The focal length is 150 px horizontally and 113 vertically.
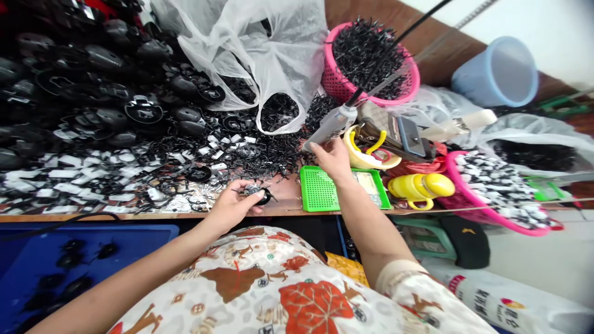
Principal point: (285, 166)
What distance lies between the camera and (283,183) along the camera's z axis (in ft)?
1.270

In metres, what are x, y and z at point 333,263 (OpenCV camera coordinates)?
(0.171, 0.464, 0.525)

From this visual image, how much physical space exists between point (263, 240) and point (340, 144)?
28.4 cm

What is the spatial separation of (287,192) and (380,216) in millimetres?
206

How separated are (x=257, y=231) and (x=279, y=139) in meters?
0.308

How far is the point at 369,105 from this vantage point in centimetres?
40.1

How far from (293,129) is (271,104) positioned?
128 millimetres

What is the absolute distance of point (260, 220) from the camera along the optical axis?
0.507 metres

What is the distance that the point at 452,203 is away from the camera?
0.471 metres

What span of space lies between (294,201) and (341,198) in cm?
12.3

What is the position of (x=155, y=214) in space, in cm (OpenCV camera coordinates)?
(-24.6, 12.1, 27.5)

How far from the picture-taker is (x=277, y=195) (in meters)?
0.370

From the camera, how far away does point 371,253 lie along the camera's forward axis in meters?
0.261

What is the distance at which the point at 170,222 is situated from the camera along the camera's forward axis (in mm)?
406

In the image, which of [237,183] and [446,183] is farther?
[446,183]

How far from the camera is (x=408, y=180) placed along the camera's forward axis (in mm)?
419

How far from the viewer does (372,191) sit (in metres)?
0.432

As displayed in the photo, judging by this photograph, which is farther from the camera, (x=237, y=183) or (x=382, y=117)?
(x=382, y=117)

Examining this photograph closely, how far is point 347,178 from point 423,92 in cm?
54.6

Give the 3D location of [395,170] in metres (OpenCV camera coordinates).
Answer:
(0.362, 0.020, 0.484)
